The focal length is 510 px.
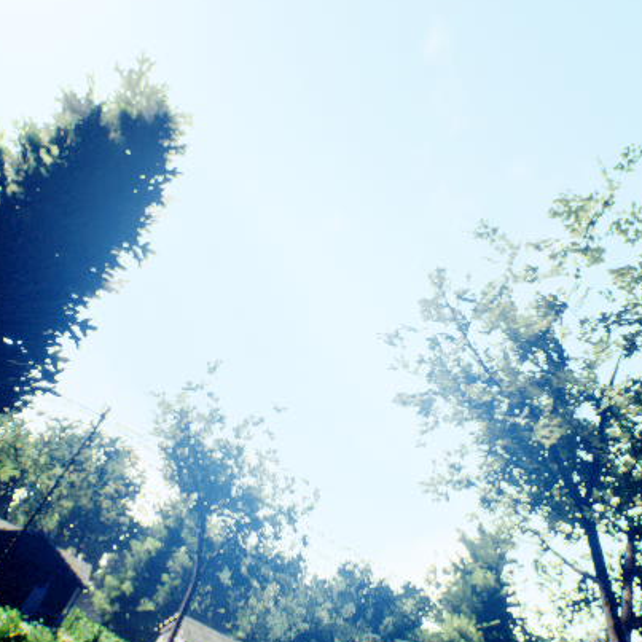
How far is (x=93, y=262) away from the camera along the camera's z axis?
15.9 metres

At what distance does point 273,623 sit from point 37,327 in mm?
68392

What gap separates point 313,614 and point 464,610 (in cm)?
4915

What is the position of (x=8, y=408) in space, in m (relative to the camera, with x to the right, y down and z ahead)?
(-10.01, 2.84, 16.01)

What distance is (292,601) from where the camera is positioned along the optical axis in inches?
2847

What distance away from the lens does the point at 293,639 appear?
6761 cm

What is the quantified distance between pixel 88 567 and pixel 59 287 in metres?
43.9

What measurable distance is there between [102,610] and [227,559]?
159 ft

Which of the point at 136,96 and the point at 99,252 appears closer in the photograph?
the point at 99,252

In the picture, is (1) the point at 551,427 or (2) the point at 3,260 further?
(1) the point at 551,427

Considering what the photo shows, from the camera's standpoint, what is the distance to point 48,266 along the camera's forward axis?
49.5ft

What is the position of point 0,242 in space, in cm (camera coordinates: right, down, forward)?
(-935, -224, 1480)

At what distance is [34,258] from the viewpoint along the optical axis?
51.7ft

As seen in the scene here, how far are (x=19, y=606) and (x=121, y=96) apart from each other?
143 feet

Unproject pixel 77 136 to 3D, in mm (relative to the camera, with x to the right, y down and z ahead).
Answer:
(-8277, -6229, 17464)

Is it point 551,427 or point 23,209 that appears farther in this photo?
point 551,427

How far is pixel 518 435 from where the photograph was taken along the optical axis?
1936 centimetres

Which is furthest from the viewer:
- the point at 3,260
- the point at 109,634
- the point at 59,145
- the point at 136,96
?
the point at 109,634

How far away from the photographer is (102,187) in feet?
58.2

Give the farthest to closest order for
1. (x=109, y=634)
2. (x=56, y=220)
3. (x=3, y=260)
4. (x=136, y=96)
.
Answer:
(x=109, y=634), (x=136, y=96), (x=56, y=220), (x=3, y=260)

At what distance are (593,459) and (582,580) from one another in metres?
6.40

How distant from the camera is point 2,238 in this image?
1494 centimetres

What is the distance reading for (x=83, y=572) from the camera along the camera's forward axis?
46.3 meters
